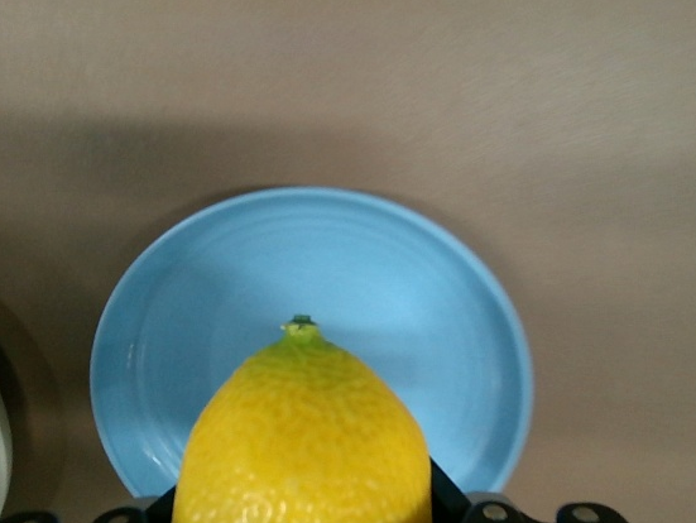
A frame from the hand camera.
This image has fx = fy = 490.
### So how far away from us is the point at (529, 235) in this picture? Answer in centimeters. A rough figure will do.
Estimated at 22 centimetres.

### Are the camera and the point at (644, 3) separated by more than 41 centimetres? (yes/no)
no

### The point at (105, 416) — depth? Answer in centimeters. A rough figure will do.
I'd estimate 23 centimetres.

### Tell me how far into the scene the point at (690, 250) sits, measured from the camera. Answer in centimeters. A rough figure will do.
Its depth is about 22 centimetres.

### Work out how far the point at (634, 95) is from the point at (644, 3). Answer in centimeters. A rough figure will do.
~4 centimetres

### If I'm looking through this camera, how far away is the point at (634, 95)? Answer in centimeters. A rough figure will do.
The camera is 21 centimetres from the point at (634, 95).

